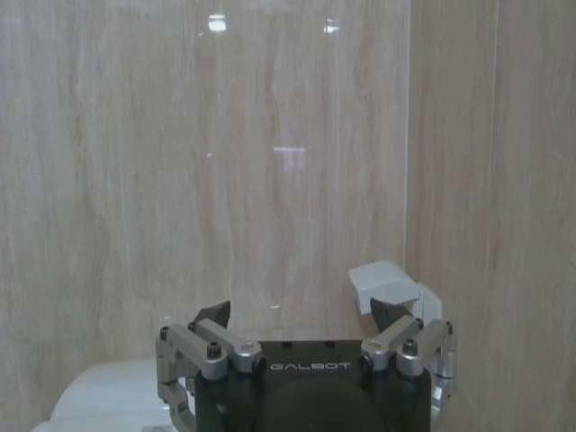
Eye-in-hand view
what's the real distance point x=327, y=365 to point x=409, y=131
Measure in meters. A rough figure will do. About 0.55 m.
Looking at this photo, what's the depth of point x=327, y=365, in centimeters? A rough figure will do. About 12 cm.
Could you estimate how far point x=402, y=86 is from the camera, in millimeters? About 582 mm.
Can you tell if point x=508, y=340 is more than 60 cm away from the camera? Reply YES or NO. NO.
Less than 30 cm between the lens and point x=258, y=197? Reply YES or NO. NO.
